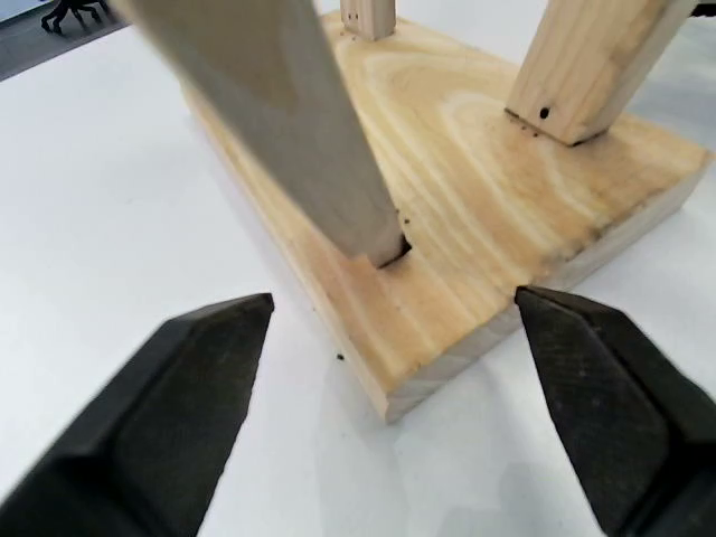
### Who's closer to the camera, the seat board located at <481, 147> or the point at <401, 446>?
Closer: the point at <401, 446>

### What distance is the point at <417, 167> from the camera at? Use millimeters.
Roughly 160 millimeters from the viewpoint.

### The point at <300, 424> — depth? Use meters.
Its depth is about 0.126 meters.

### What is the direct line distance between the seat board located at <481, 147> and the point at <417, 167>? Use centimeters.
Best guess: 3.4 centimeters.

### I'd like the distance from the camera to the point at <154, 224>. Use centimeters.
18.8 centimeters.

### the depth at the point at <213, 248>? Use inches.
Close to 6.9 inches.

